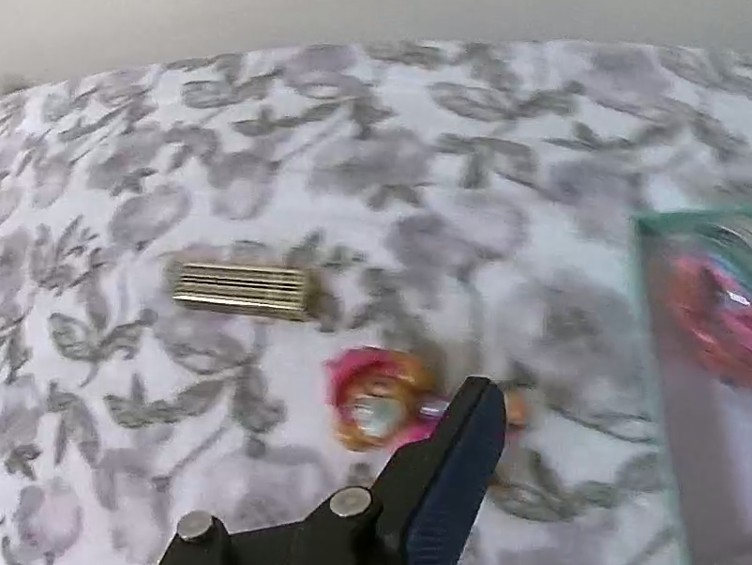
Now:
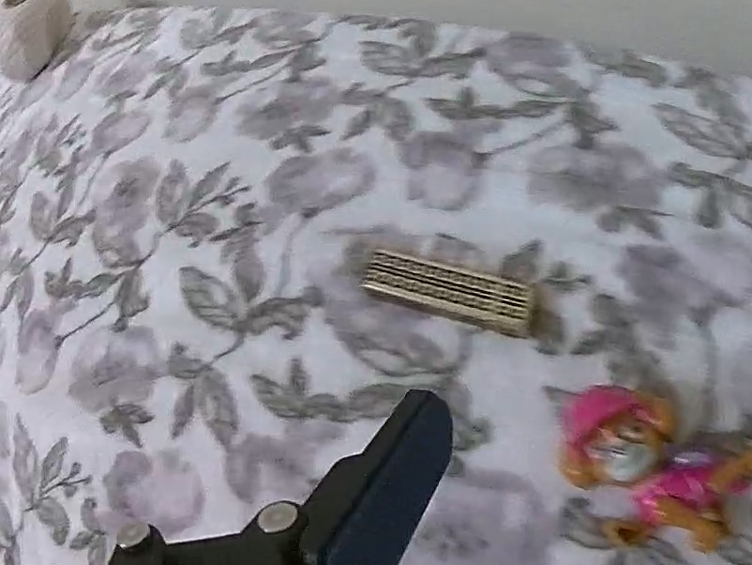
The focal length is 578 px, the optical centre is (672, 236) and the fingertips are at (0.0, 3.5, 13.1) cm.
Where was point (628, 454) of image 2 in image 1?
[372, 409]
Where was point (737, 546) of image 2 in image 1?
[514, 496]
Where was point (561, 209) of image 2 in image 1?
[337, 197]
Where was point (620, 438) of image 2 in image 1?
[370, 396]
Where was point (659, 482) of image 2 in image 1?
[413, 435]
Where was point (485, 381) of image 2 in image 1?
[277, 365]
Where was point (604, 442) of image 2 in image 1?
[356, 402]
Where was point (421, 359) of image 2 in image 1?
[227, 355]
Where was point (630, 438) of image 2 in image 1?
[379, 395]
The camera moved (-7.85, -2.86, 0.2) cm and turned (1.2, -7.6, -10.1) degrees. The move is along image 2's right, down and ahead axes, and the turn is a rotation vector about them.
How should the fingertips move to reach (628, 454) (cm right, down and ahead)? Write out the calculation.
Match in image 1: (372, 409)
Lens distortion: too large to triangulate
Depth by eye ~ 19.8 cm
Right of the camera ~ -1.6 cm
Down from the camera ~ 7.9 cm
From the fingertips = (right, down, depth) - fingertips = (-1.6, 7.9, 19.8) - (0.0, 3.5, 13.1) = (-1.6, 4.4, 6.7) cm
Would the fingertips close on that exact spot? no
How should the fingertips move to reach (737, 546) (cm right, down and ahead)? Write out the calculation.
Match in image 1: (514, 496)
Lens distortion: too large to triangulate
Depth by eye ~ 21.0 cm
Right of the camera ~ 2.7 cm
Down from the camera ~ 12.6 cm
From the fingertips = (right, down, depth) - fingertips = (2.7, 12.6, 21.0) - (0.0, 3.5, 13.1) = (2.7, 9.1, 7.9) cm
Would the fingertips close on that exact spot? no
